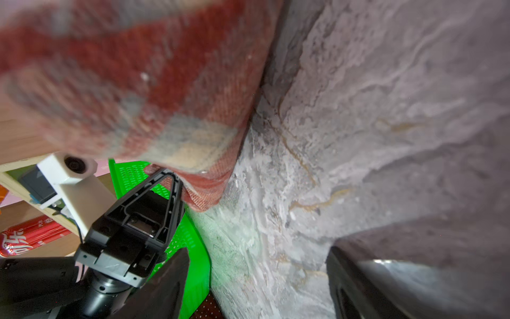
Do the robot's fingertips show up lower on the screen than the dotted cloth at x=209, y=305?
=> no
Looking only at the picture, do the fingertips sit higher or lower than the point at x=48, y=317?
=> higher
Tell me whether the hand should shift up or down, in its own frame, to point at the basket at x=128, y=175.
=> down
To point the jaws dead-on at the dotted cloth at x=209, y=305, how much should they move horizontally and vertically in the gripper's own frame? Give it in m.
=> 0.108 m to the left and 0.390 m down
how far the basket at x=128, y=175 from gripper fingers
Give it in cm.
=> 37.6 cm
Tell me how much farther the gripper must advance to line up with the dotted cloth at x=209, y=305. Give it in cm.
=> 16.7 cm
